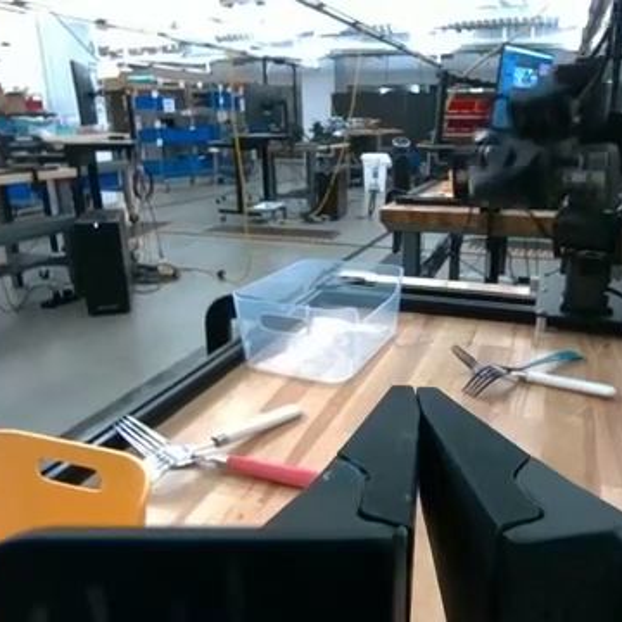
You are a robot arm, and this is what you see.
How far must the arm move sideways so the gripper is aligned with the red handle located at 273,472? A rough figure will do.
Left: 0.08 m

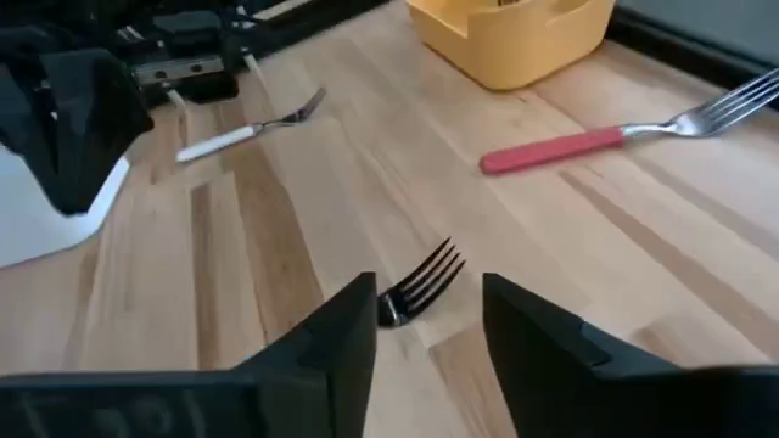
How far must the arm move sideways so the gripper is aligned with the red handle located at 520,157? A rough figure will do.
Right: 0.08 m

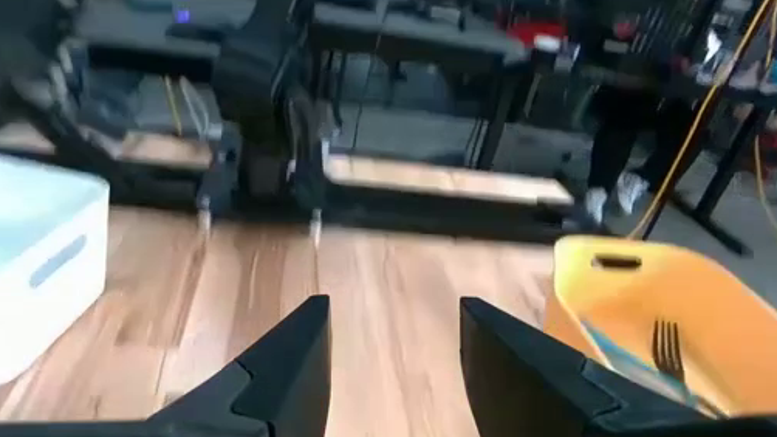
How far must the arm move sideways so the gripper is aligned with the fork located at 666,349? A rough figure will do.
Right: 0.25 m

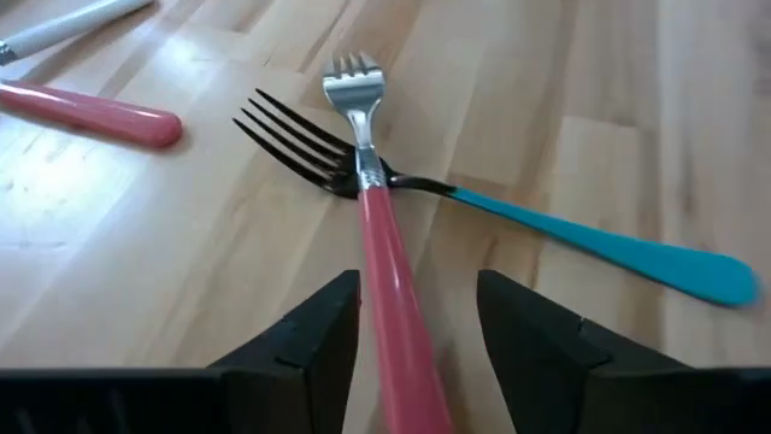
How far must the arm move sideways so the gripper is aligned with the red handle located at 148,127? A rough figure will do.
Left: 0.12 m

